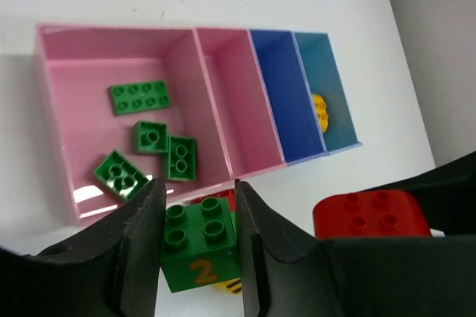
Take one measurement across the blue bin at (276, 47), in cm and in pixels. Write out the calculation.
Actual size ≈ 17.0 cm
Edge pixels: (271, 30), (307, 159)
Apparent size = √((307 - 271)² + (159 - 30)²) = 134 px
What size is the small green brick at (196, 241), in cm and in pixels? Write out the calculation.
Actual size ≈ 3.3 cm
Edge pixels: (188, 206), (206, 284)
Apparent size = √((206 - 188)² + (284 - 206)²) = 80 px
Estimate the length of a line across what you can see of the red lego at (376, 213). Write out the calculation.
Actual size ≈ 5.9 cm
Edge pixels: (313, 216), (421, 212)
Apparent size = √((421 - 313)² + (216 - 212)²) = 108 px
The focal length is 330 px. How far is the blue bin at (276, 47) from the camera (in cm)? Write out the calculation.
Distance = focal length × actual size / apparent size = 330 × 17.0 / 134 = 41.9 cm
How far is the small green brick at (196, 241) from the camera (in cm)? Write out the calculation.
Distance = focal length × actual size / apparent size = 330 × 3.3 / 80 = 13.6 cm
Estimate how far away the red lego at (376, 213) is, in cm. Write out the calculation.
Distance = focal length × actual size / apparent size = 330 × 5.9 / 108 = 18.0 cm
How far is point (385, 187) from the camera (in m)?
0.203
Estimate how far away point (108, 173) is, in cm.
31.6
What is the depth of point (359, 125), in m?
0.580
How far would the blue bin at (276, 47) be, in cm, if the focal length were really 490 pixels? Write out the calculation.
Distance = focal length × actual size / apparent size = 490 × 17.0 / 134 = 62.2 cm
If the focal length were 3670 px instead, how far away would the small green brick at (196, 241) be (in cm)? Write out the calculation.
Distance = focal length × actual size / apparent size = 3670 × 3.3 / 80 = 151.4 cm
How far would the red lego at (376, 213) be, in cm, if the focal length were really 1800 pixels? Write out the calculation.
Distance = focal length × actual size / apparent size = 1800 × 5.9 / 108 = 98.3 cm
